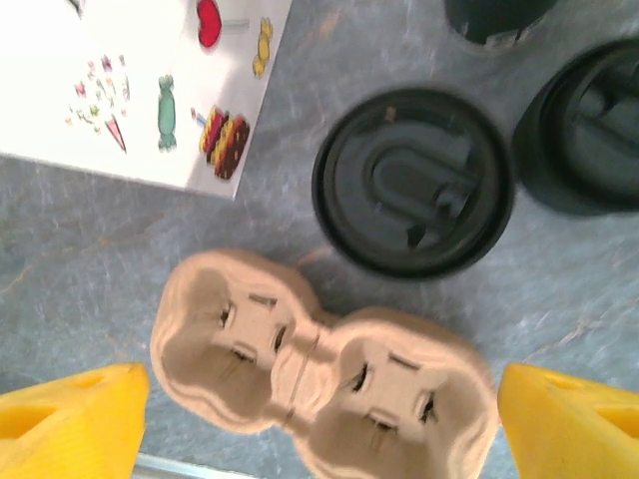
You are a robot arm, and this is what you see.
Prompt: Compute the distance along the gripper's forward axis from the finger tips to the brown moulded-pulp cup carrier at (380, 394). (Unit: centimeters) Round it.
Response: Estimated 12 cm.

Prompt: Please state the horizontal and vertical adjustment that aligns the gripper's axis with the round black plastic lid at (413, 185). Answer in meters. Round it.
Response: You'd move 0.04 m to the right and 0.02 m up.

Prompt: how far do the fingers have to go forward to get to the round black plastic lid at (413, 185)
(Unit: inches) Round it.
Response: Around 3 in to go.

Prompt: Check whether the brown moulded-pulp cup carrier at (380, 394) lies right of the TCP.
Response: Yes.

